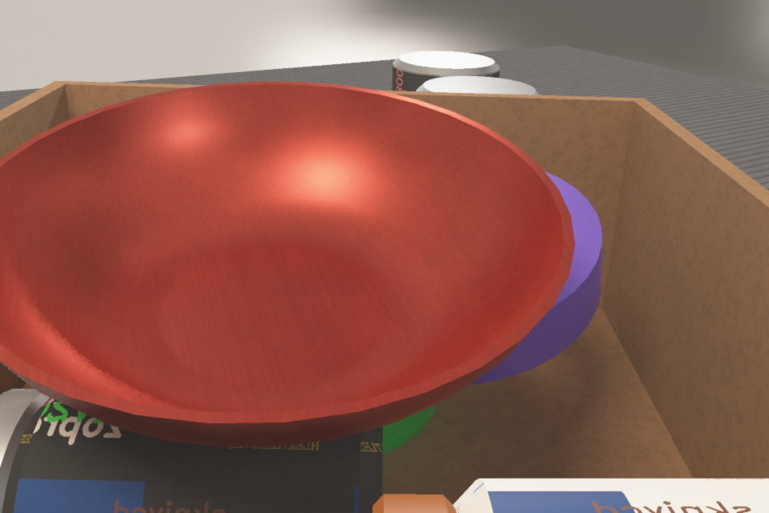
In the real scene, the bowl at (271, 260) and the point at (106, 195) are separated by 60 millimetres, point to point.
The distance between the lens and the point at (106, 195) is 272 millimetres.
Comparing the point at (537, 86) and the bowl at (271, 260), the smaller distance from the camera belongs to the bowl at (271, 260).
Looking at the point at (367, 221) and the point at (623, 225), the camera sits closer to the point at (367, 221).
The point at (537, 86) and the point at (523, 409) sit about 4762 millimetres from each other.
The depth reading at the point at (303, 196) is 298 millimetres.
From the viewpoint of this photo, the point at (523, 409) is 357 millimetres away.
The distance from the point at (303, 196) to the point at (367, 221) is 27 millimetres.
